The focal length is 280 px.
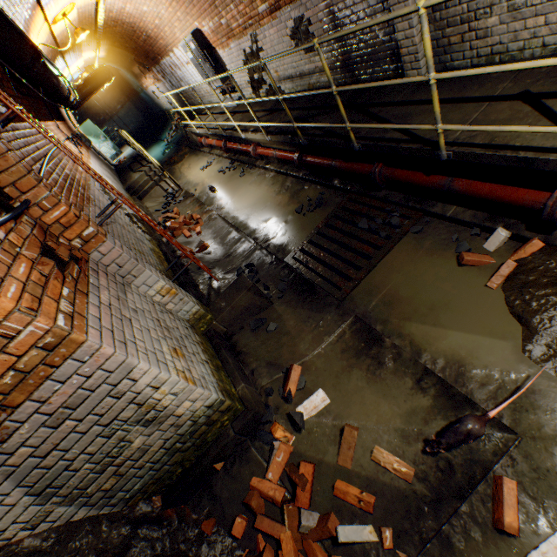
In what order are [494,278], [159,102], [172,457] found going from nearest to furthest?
[172,457]
[494,278]
[159,102]

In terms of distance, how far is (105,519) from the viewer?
7.39 ft

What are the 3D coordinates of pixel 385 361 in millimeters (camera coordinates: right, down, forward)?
(1071, 828, 2775)

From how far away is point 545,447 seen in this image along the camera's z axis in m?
2.00

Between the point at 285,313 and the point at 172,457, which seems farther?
the point at 285,313

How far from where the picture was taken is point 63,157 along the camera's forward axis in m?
5.30

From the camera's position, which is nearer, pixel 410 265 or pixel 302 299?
pixel 410 265

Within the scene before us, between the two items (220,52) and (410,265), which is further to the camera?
(220,52)

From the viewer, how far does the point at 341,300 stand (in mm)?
3598

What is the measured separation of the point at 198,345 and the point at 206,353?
0.39ft

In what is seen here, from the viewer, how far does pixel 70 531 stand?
2059 millimetres

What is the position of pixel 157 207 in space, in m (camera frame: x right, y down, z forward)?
(-3.89, -2.27, 8.91)

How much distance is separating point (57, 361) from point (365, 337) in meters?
2.64

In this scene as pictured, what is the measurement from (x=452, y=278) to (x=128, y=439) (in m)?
3.39

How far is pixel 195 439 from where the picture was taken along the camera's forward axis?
248 centimetres

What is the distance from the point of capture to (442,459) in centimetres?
214

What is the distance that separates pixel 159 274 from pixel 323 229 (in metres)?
2.64

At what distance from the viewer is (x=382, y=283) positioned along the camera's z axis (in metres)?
3.46

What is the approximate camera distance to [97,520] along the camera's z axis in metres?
2.21

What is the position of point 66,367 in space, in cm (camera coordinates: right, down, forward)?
(-122, 51, 160)

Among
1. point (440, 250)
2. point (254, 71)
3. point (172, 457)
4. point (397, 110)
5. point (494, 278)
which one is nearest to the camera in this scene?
point (172, 457)

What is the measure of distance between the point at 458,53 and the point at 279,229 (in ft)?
11.1

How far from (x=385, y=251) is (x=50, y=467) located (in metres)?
3.79
